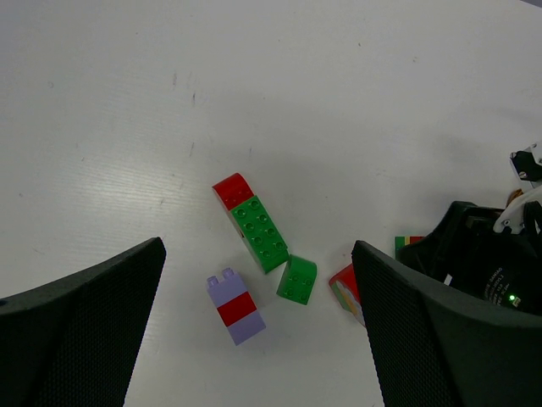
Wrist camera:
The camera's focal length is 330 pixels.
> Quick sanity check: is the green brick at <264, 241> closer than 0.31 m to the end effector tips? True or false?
true
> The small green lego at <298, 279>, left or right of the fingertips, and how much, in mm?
right by 35 mm
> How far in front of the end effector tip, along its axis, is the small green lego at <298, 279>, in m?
0.084 m
